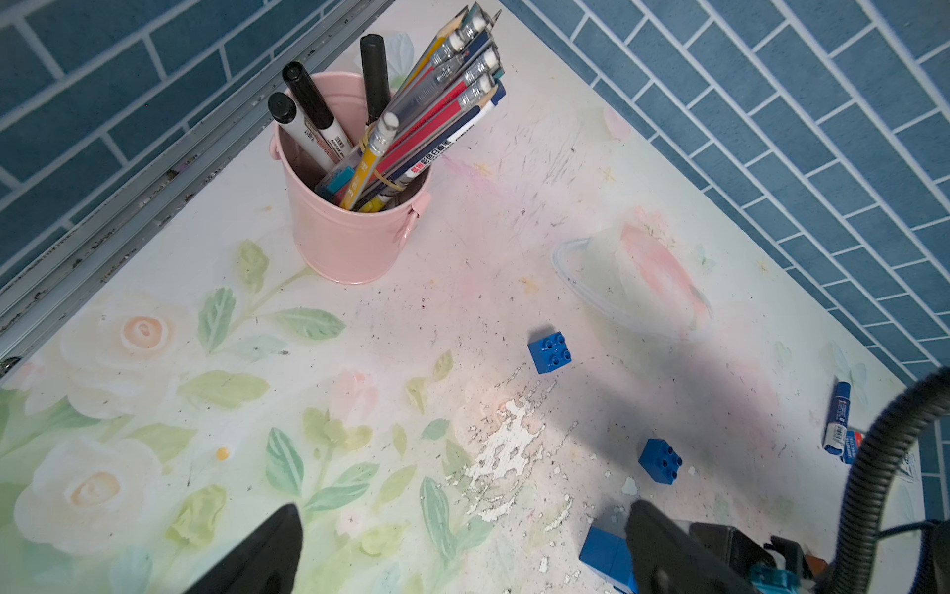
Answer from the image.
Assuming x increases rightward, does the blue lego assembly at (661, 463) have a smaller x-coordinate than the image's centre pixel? no
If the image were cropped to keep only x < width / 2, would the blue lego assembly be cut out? yes
